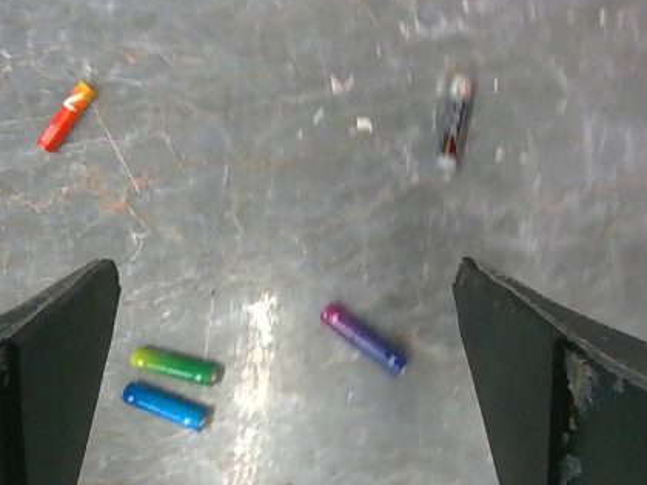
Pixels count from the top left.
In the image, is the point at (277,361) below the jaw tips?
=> Yes.
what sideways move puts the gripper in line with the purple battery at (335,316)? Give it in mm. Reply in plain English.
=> From here, 22 millimeters to the right.
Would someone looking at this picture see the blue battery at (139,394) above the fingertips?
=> No.
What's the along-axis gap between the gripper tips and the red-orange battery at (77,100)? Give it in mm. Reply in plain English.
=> Estimated 170 millimeters.
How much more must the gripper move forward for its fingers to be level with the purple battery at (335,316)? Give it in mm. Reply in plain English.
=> 53 millimeters from the fingertips.
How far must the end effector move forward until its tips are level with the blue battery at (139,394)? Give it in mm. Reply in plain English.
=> That'd be 32 millimeters.
